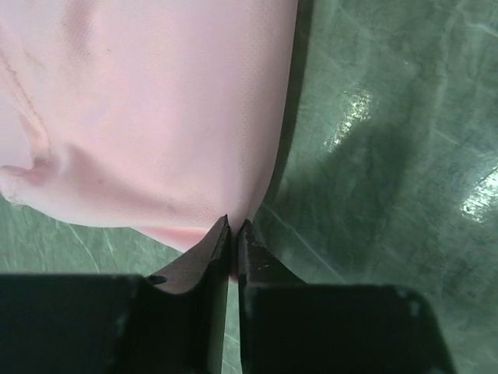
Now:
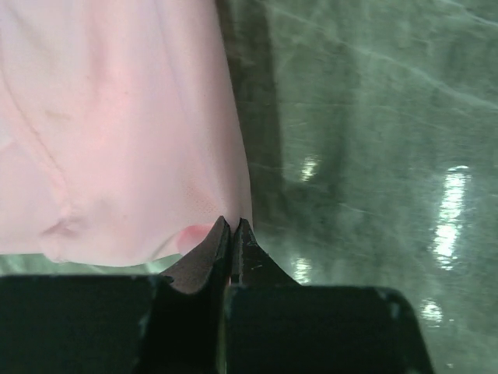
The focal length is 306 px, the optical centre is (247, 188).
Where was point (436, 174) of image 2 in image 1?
out of view
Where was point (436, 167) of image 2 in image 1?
out of view
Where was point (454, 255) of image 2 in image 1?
out of view
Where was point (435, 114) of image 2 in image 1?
out of view
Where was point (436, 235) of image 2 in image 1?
out of view
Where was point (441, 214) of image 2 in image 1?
out of view
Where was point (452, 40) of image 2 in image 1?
out of view
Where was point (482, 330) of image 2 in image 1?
out of view
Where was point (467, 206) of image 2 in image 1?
out of view
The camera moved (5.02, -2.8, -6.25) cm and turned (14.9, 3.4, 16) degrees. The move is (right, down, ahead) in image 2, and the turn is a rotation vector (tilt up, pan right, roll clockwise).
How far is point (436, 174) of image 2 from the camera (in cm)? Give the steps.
In image 1: out of view, so can't triangulate
Depth by eye ≈ 14.1 cm
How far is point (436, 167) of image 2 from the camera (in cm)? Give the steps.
In image 1: out of view, so can't triangulate
Depth by eye ≈ 14.0 cm
